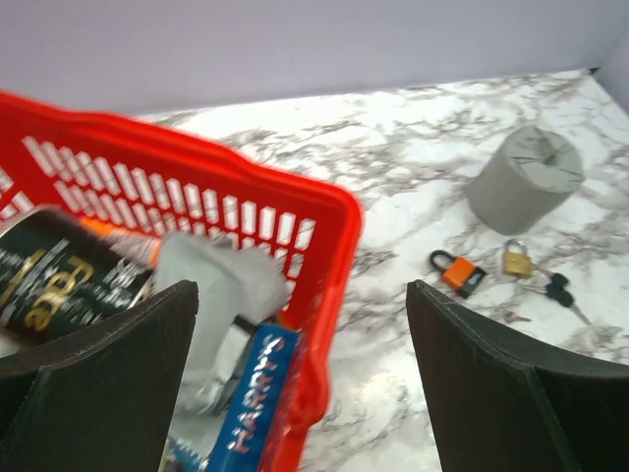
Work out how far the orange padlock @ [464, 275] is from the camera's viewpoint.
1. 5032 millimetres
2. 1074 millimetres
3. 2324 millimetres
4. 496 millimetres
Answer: 4
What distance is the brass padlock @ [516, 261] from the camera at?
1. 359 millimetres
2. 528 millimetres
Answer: 2
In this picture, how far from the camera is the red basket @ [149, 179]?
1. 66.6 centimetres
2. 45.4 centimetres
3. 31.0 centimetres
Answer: 3
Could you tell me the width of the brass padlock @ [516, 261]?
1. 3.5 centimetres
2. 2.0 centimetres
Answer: 1
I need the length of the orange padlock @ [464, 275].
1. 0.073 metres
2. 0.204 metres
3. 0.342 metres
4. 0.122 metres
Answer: 1
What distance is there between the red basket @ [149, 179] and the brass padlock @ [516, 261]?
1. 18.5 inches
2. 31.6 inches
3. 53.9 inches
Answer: 1
